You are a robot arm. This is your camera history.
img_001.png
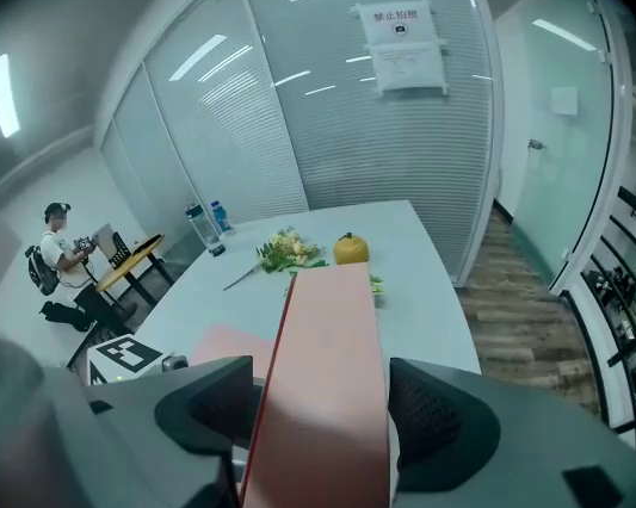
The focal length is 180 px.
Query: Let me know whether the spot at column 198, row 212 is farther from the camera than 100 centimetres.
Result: No
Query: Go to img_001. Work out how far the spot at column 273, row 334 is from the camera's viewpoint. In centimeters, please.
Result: 37.4
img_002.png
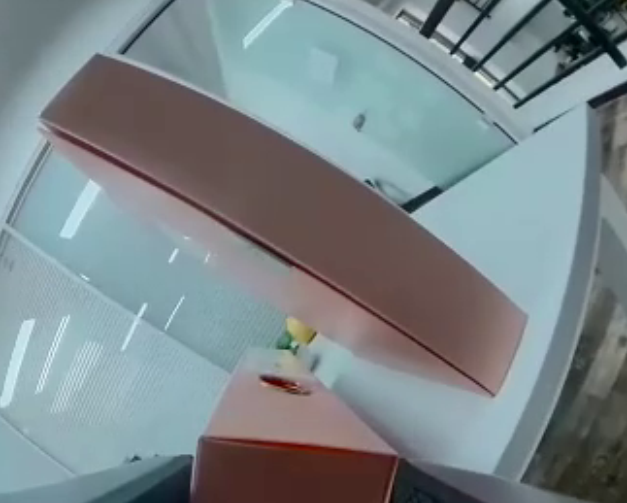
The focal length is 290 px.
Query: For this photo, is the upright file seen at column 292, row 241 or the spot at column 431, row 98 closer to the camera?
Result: upright file seen at column 292, row 241
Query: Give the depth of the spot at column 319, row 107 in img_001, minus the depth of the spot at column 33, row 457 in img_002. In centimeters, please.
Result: -18.6
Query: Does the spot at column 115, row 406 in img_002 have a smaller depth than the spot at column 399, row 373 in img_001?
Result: No
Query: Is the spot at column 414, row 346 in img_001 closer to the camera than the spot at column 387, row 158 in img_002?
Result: Yes
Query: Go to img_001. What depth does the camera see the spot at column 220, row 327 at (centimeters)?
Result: 41.8
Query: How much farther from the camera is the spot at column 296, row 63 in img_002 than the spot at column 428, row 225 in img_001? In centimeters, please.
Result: 110.3
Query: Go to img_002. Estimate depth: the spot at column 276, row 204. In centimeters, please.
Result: 14.5
